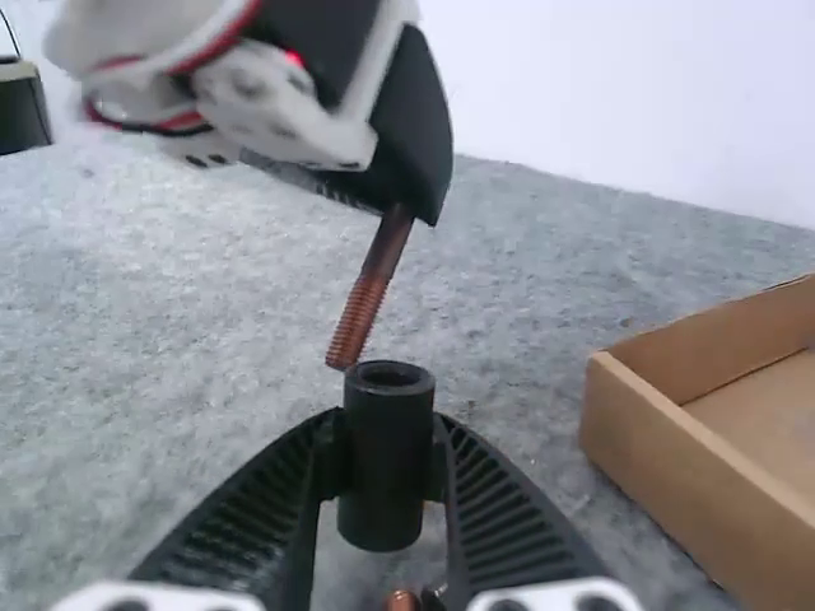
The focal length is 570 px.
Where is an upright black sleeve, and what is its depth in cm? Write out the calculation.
Position in the image: (389, 448)
Opposite edges: (382, 552), (392, 361)
Size in pixels = √((392 - 382)² + (552 - 361)²) = 191 px
Physical size ≈ 4.0 cm
Distance = focal length · physical size / size in pixels = 570 · 4.0 / 191 = 11.9 cm
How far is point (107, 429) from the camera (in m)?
0.21
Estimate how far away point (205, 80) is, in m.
0.09
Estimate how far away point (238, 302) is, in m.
0.29
